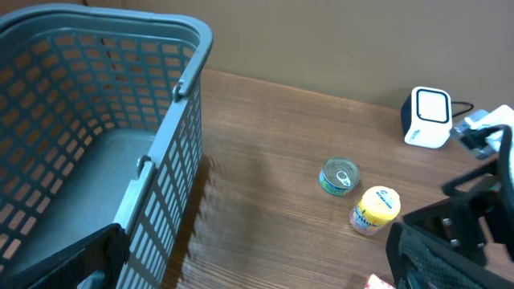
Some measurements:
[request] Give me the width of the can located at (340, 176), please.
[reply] 7.0cm.
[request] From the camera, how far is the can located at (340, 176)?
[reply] 51.7cm.
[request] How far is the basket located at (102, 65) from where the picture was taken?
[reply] 45.2cm.
